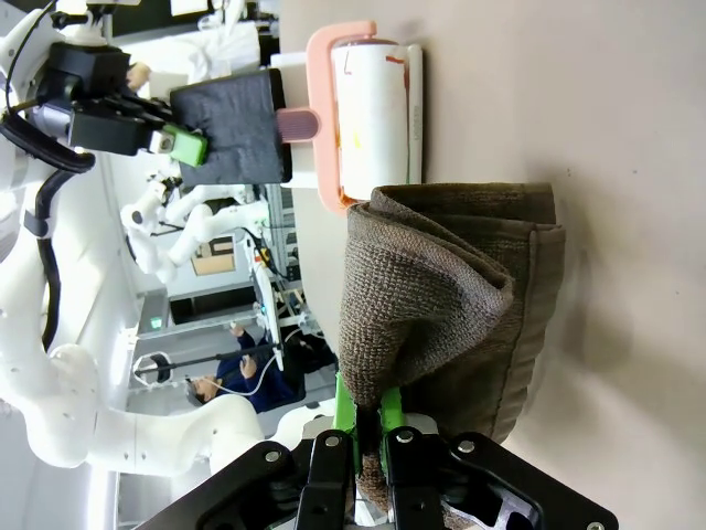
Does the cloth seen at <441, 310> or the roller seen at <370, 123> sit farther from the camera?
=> the roller
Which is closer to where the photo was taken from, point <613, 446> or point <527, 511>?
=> point <527, 511>
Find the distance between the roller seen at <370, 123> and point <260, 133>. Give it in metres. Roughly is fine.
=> 0.08 metres
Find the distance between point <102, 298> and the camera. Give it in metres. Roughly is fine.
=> 3.87 metres
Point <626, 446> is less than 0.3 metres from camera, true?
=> yes
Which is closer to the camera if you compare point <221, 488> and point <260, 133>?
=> point <221, 488>
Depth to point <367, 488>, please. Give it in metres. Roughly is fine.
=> 0.11 metres
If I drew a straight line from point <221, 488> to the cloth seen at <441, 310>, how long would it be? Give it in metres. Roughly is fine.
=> 0.08 metres
